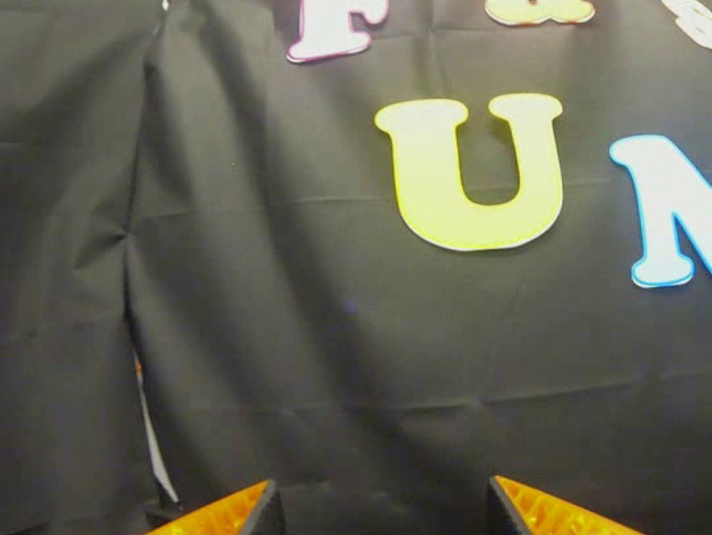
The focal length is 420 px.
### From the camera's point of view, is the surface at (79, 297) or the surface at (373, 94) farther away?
the surface at (373, 94)

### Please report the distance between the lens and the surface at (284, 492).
approx. 638 millimetres

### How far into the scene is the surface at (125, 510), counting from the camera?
approx. 532 millimetres

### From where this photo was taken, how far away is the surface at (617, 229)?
approx. 610 millimetres

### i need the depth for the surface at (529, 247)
approx. 651 millimetres

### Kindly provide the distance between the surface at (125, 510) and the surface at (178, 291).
approx. 465 millimetres

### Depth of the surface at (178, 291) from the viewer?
approx. 694 millimetres

